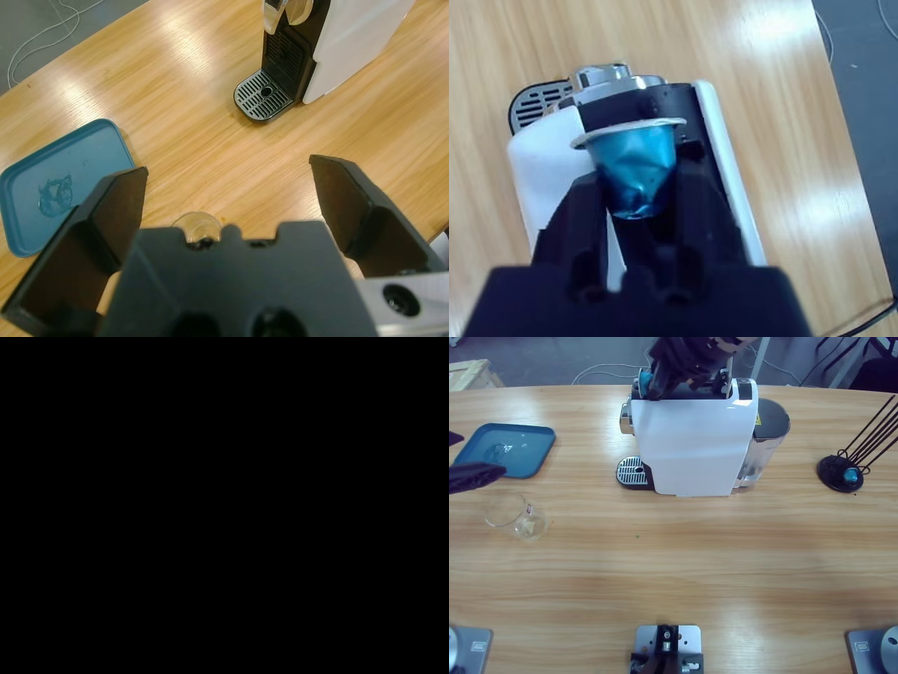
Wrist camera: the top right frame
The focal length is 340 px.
The range from the camera to point (554, 159) is 12.4 cm.
The blue capsule near (635, 168) sits 10.4 cm from the camera.
The range from the camera to point (766, 126) is 42.7 cm.
Checking point (617, 51) against point (740, 98), the one with less depth is point (617, 51).
Point (459, 283) appears at a camera distance of 27.4 cm.
Measured in 3D, the distance from the blue capsule near (635, 168) to point (766, 126) is 34.9 cm.
The range from the camera to point (780, 141) is 43.2 cm.
The range from the camera to point (809, 200) is 43.9 cm.
